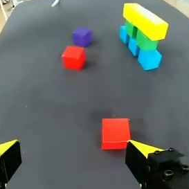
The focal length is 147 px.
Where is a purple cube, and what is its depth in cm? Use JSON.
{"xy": [81, 37], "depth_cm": 27.7}
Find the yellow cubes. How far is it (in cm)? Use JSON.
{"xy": [144, 19], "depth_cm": 19.7}
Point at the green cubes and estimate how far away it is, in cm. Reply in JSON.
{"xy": [145, 39], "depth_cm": 21.3}
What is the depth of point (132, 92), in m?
0.216
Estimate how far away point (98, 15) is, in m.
0.387
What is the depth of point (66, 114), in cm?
20.4
